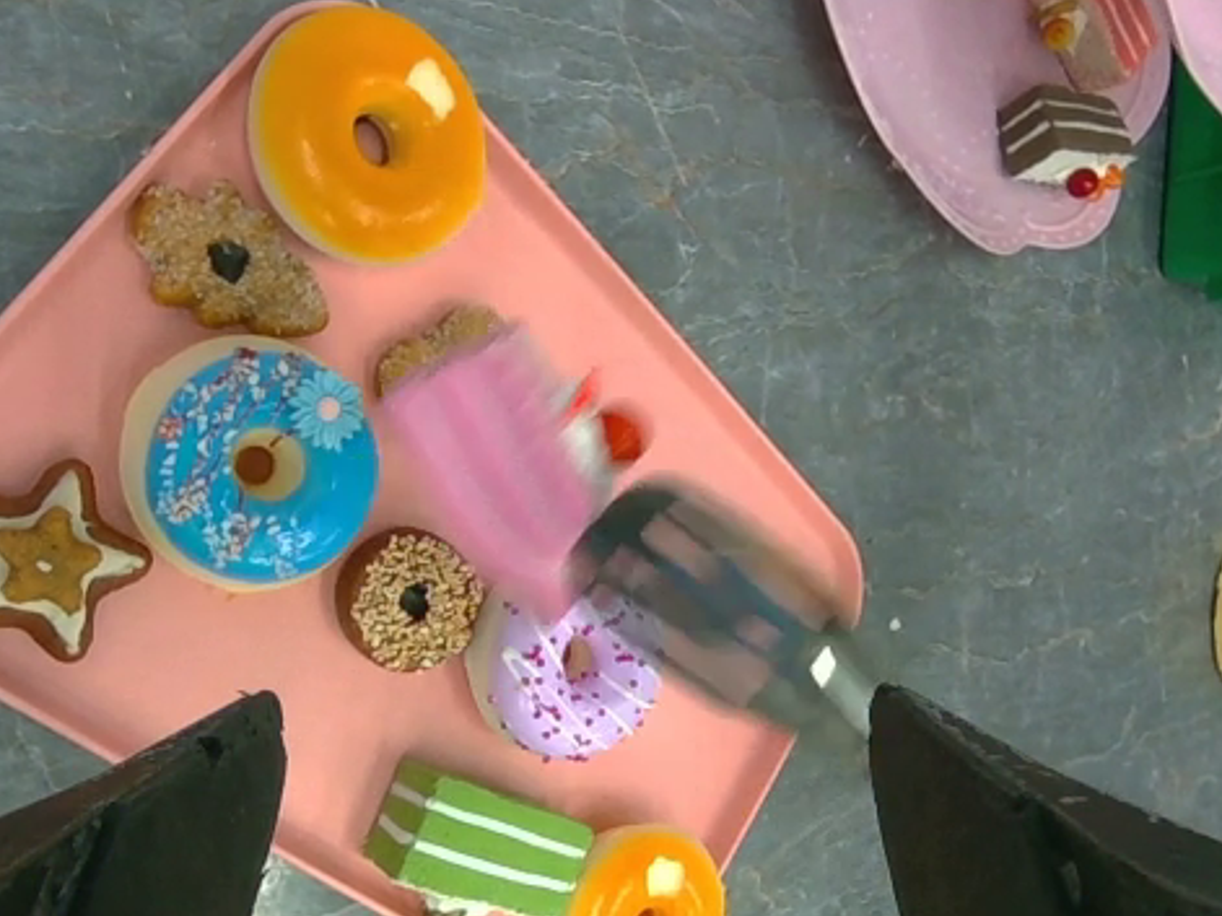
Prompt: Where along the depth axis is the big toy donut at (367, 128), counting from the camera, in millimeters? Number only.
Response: 288

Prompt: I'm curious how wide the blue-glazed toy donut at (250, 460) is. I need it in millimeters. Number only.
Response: 65

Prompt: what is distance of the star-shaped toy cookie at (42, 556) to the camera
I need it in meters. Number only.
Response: 0.253

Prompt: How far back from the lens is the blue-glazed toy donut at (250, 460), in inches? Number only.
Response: 11.2

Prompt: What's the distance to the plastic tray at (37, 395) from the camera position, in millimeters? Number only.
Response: 264

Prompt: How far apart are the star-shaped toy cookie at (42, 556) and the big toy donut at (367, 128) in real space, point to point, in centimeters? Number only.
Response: 14.8

